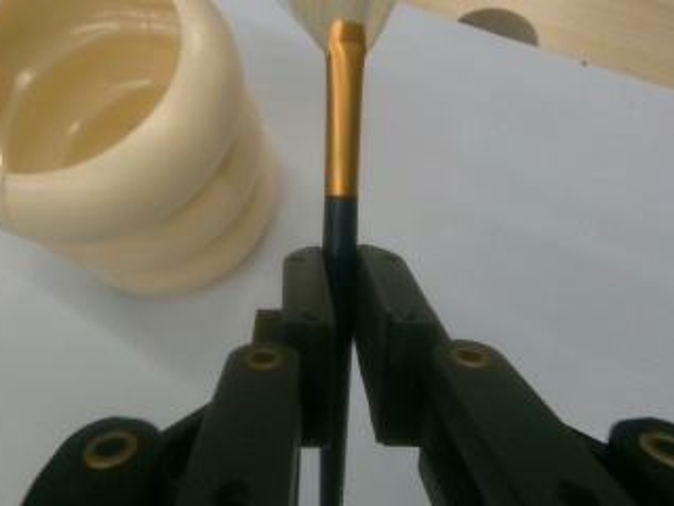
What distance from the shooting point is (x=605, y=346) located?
194 mm

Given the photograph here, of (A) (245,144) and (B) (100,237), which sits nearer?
(B) (100,237)

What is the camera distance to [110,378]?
0.201 m

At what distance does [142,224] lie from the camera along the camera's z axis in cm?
13.9

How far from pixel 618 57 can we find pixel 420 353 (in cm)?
26.6

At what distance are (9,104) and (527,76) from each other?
0.234 metres

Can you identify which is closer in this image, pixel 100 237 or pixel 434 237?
pixel 100 237

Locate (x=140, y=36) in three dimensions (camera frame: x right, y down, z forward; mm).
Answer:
(-77, -85, 173)

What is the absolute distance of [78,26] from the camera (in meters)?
0.164

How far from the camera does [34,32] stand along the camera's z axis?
0.156 metres

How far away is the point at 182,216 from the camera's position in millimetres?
153

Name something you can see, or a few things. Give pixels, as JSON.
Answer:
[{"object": "cup", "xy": [104, 148]}]

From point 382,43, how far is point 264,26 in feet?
0.225

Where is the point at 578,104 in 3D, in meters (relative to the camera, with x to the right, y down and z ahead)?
(0.116, -0.072, 0.232)

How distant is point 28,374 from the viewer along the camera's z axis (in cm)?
20.3

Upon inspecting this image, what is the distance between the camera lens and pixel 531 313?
201 millimetres

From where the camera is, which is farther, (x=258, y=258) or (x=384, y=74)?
(x=384, y=74)

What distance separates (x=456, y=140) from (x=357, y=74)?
0.529 feet
